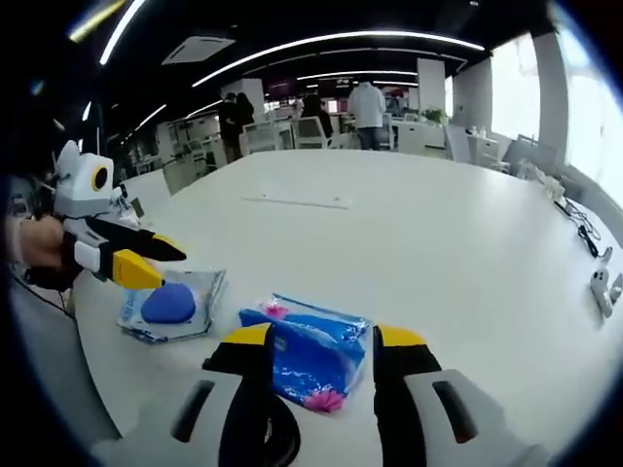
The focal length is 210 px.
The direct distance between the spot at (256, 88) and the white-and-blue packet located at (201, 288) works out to 597.0 cm.
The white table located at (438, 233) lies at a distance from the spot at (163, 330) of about 47.6 cm.
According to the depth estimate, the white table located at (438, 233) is 33.5 cm from the camera.
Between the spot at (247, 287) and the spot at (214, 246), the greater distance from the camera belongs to the spot at (214, 246).
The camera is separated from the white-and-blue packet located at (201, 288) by 25.8 cm.
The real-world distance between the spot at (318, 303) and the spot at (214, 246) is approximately 24.2 cm.
